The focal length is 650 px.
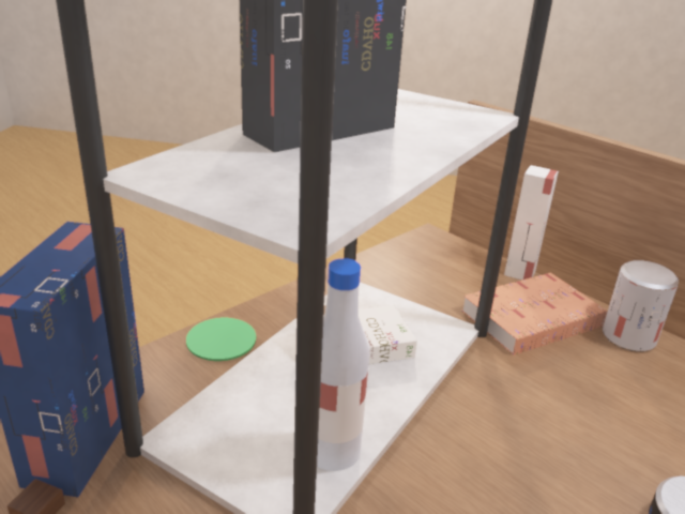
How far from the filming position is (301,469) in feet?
1.755

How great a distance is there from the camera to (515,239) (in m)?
1.042

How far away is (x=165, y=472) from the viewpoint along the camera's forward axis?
68.0 centimetres

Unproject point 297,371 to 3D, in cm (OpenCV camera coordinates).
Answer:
(-3.4, 8.6, 49.0)

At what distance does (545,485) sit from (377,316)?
0.996ft

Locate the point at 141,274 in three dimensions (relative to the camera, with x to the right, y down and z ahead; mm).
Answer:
(-815, 72, 2632)

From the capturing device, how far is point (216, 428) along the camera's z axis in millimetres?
724

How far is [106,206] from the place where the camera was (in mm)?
555

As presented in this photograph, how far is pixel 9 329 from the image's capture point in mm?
552

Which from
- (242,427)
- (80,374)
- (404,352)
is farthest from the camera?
(404,352)

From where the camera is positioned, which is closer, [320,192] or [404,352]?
[320,192]

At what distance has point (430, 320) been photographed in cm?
93.2

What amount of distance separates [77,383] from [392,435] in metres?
0.338

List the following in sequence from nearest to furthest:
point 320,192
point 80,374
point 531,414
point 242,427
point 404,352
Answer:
point 320,192, point 80,374, point 242,427, point 531,414, point 404,352

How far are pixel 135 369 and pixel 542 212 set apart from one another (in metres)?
0.636

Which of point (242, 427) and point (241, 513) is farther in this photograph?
point (242, 427)

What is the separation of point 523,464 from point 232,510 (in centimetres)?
31.9

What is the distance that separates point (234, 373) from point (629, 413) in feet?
1.609

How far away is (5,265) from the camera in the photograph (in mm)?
2642

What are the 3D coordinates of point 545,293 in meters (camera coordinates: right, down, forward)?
(0.307, 0.056, 0.981)

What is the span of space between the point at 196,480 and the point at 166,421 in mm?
96

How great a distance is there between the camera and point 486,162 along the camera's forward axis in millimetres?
1206
